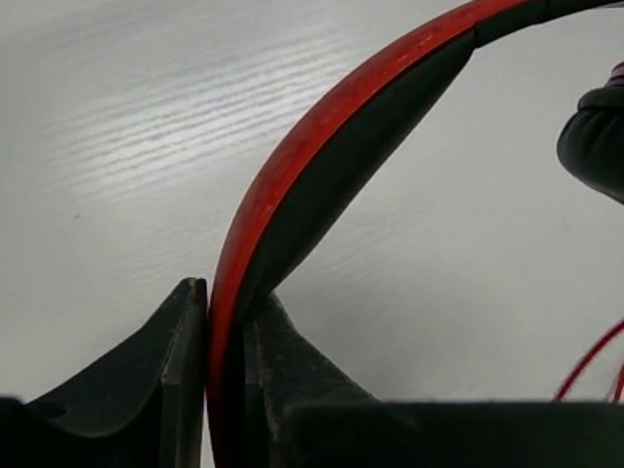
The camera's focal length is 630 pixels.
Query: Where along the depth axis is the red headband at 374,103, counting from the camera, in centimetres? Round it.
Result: 11 centimetres
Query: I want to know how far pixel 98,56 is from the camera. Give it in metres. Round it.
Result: 0.27 metres
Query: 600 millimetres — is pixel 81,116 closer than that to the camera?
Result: yes
